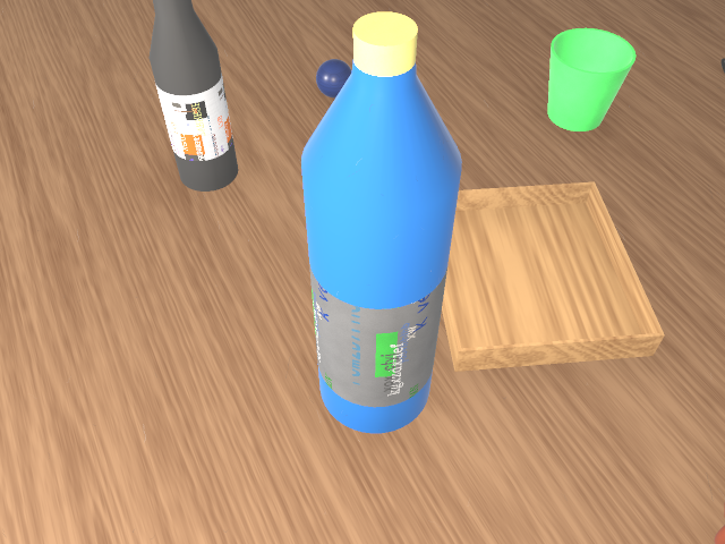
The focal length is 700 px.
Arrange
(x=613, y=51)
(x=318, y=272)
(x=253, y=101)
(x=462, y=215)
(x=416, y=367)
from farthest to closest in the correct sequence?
(x=253, y=101) > (x=613, y=51) > (x=462, y=215) > (x=416, y=367) > (x=318, y=272)

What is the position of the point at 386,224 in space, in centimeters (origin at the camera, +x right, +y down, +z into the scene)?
(1.3, -2.4, 36.0)

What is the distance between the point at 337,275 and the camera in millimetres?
403

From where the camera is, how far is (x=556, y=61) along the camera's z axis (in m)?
0.720

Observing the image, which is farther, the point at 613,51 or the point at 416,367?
the point at 613,51

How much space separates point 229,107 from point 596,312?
0.460 m

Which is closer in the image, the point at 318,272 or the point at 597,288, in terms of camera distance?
the point at 318,272

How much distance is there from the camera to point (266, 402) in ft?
1.799

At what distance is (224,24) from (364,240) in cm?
64.8

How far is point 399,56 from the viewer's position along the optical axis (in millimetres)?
319

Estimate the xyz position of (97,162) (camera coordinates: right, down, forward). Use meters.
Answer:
(-0.278, -0.115, 0.734)

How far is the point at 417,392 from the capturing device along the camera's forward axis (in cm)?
50.9

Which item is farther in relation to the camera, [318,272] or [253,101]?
[253,101]

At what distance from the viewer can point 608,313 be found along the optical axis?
603mm

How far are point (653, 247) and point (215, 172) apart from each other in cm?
42.6

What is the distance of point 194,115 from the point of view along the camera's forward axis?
0.634m

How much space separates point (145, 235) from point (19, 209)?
0.444 ft

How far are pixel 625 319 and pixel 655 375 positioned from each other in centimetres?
5.6

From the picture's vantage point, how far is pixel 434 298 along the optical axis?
432mm

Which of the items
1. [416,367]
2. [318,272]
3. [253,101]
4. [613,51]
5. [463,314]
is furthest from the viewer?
[253,101]

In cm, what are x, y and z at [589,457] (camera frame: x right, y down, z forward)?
(16.9, 13.8, 51.9)

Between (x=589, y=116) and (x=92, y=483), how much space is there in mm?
595

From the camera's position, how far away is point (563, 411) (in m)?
0.544
